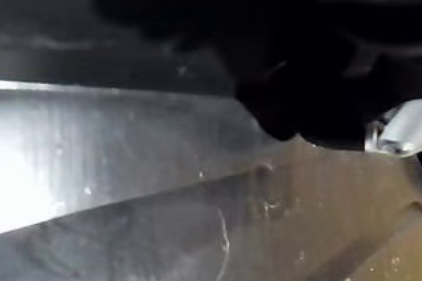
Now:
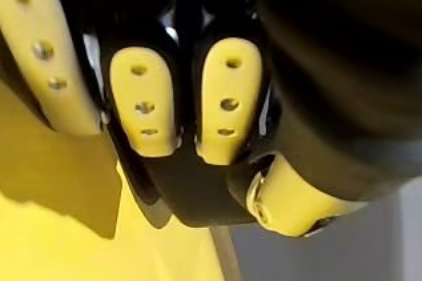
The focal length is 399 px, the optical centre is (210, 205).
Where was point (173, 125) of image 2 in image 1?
moved
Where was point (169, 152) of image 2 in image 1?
moved
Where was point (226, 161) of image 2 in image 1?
moved
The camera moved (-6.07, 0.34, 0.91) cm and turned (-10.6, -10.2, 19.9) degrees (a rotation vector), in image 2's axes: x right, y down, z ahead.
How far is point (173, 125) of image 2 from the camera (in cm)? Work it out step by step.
In image 1: it moved, so can't triangulate
Depth by eye ≈ 10.8 cm
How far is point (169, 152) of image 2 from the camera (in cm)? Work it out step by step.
In image 1: it moved, so can't triangulate
Depth by eye ≈ 11.5 cm
